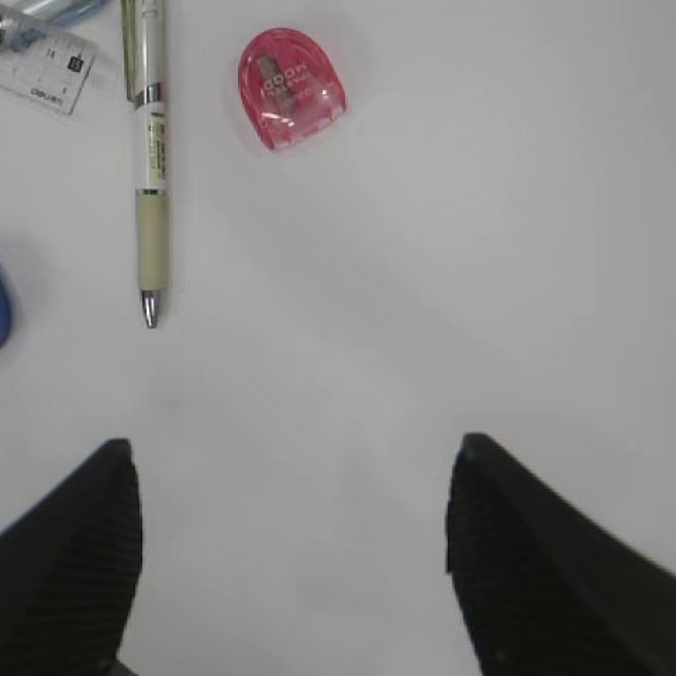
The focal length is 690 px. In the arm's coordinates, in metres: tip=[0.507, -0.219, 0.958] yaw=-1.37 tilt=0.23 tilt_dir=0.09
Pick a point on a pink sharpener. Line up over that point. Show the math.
Pink sharpener: at (292, 86)
Where the gripper would land: (273, 292)
Error right in the picture ≈ 0.008 m
Error up in the picture ≈ 0.081 m
Picture right, in the arm's axes = (cos(yaw), sin(yaw)) = (cos(-1.37), sin(-1.37)) = (0.199, -0.980)
Picture up, in the arm's axes = (-sin(yaw), cos(yaw)) = (0.980, 0.199)
Move = error right × picture right + error up × picture up = 0.008 × (0.199, -0.980) + 0.081 × (0.980, 0.199) = (0.081, 0.008) m
Target = tip + move = (0.507, -0.219) + (0.081, 0.008) = (0.588, -0.211) m
Distance to move = √(0.081² + 0.008²) = 0.081 m
Lined up before the move (within 0.02 m)? 0.081 ≥ 0.02, so no
